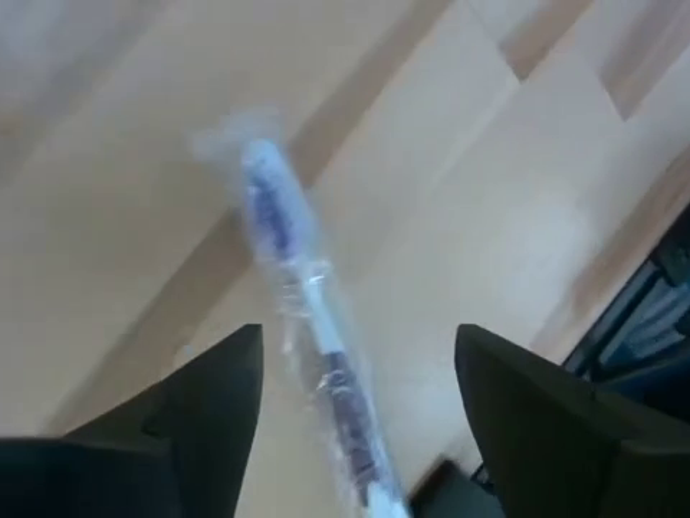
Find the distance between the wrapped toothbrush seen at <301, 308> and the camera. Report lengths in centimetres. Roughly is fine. about 14 cm
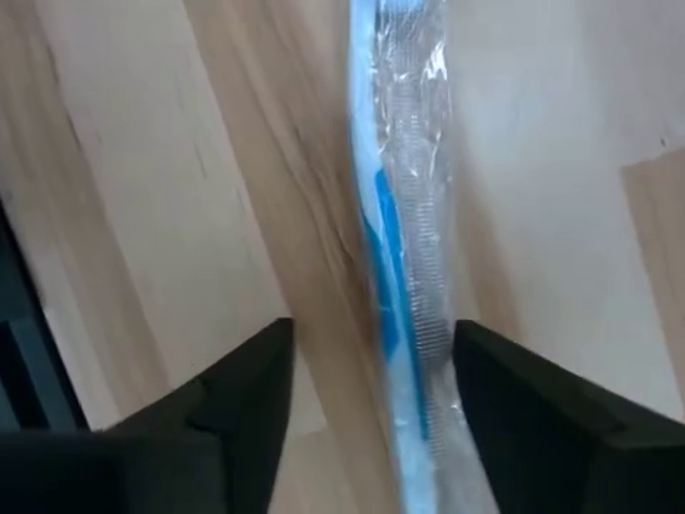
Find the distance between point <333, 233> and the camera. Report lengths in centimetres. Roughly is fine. about 10 cm
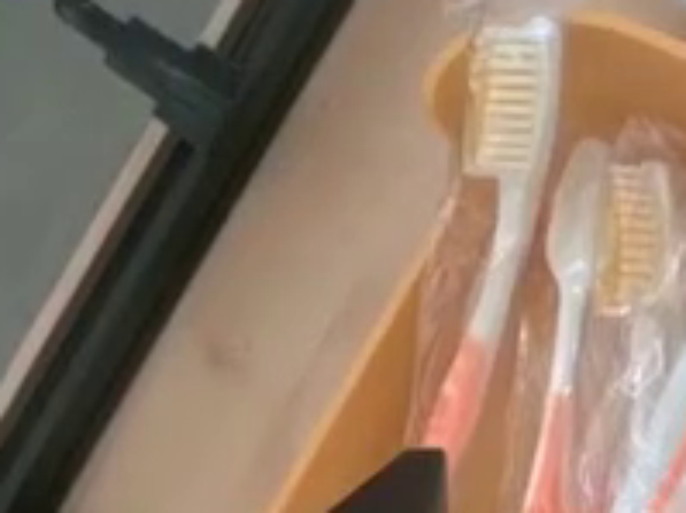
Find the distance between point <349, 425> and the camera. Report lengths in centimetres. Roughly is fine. about 24 cm
